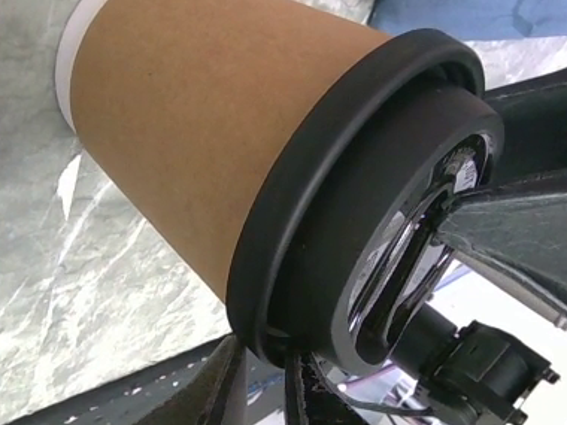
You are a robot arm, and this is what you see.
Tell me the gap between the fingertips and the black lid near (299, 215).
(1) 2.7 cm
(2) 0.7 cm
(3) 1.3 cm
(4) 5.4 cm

(4)

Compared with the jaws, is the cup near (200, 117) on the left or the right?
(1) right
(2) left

(2)

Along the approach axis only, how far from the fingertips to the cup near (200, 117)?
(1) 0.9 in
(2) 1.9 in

(1)

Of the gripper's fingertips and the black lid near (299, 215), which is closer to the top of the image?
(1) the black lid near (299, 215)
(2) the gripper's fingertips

(1)

